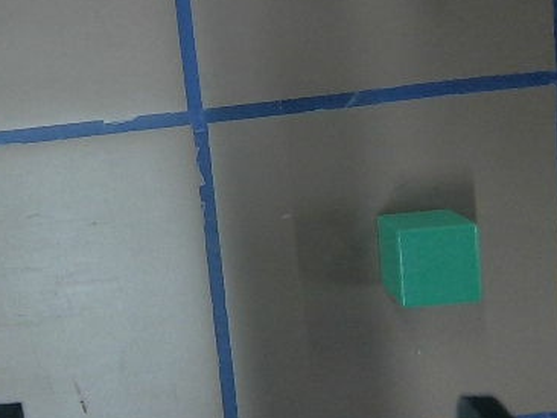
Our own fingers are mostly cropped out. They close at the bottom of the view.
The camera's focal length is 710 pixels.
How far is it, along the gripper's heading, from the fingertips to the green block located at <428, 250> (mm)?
262 millimetres
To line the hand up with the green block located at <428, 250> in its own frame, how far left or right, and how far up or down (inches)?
right: 5.3 inches / down: 1.0 inches
